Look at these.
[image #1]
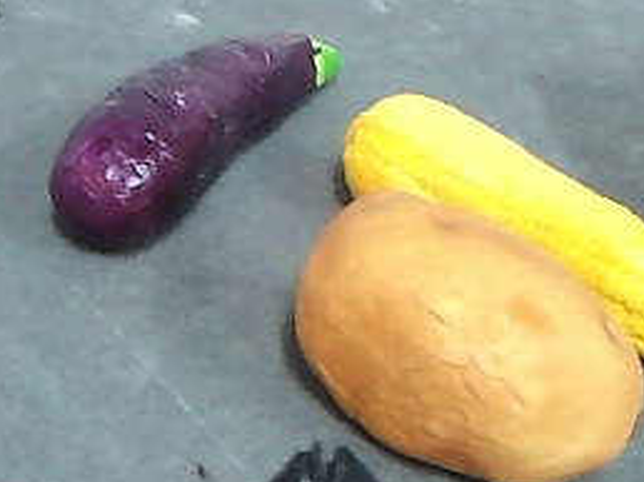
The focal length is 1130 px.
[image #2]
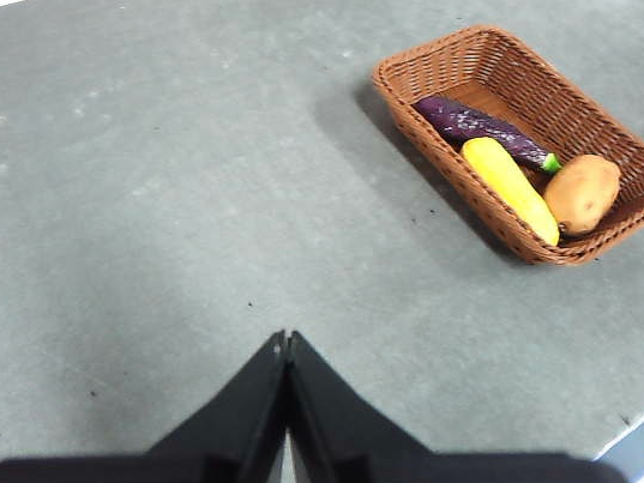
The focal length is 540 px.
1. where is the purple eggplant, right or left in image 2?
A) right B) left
A
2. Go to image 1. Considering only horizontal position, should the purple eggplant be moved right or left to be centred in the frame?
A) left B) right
B
